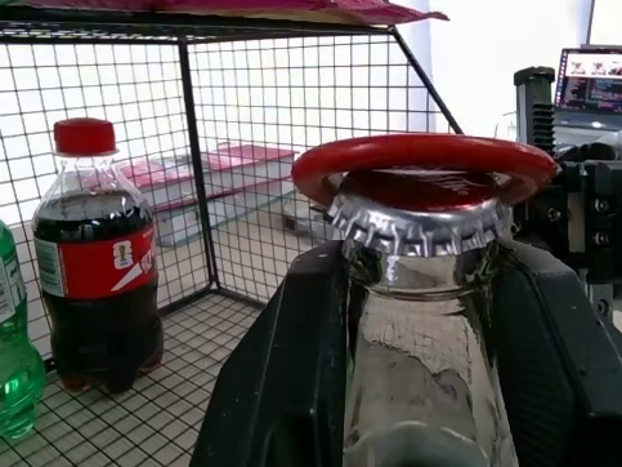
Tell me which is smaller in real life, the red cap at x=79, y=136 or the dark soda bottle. the red cap
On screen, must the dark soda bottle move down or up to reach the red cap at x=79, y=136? up
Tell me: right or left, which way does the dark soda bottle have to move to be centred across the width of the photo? right
